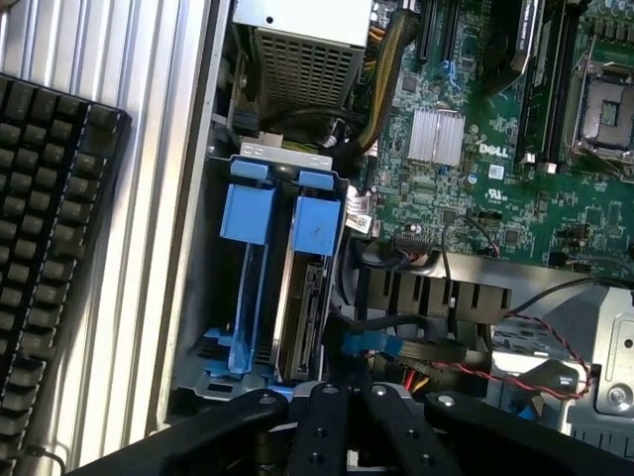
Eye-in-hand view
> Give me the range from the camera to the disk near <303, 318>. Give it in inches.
The camera is 7.7 inches from the disk near <303, 318>.
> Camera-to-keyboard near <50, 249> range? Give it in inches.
I'd say 12.1 inches.
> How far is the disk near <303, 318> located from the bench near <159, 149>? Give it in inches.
That's roughly 9.0 inches.
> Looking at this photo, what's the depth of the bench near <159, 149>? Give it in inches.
13.5 inches.
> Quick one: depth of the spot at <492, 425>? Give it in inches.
Its depth is about 3.5 inches.
